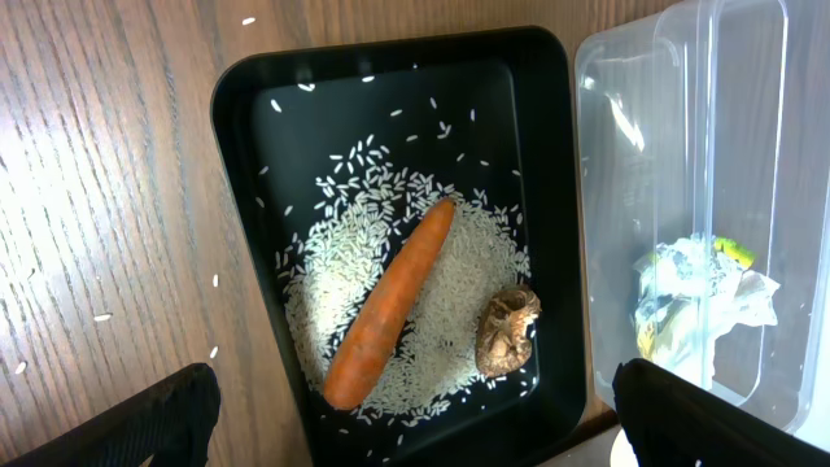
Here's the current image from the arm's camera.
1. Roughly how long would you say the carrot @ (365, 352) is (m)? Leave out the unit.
0.130
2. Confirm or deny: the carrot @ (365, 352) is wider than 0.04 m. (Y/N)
N.
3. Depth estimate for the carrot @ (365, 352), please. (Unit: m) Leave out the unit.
0.231
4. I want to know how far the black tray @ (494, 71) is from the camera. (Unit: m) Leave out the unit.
0.258
